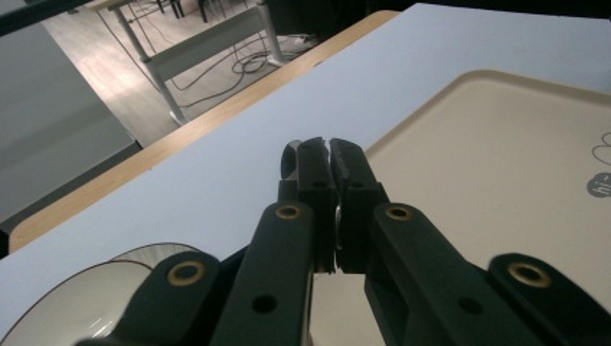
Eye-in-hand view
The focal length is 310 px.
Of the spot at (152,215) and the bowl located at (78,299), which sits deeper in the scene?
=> The spot at (152,215)
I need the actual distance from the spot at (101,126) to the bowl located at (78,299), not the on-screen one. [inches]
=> About 65.1in
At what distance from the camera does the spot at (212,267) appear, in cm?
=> About 6.2cm
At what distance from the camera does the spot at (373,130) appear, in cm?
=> About 38.4cm
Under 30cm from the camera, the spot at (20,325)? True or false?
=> True
